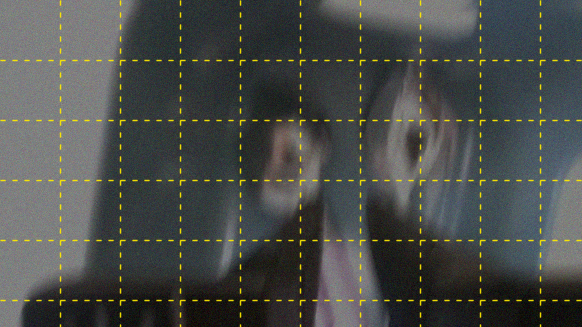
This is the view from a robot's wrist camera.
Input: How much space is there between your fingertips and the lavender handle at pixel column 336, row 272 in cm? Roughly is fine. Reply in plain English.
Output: The separation between the fingertips and the lavender handle at pixel column 336, row 272 measures 5 cm.
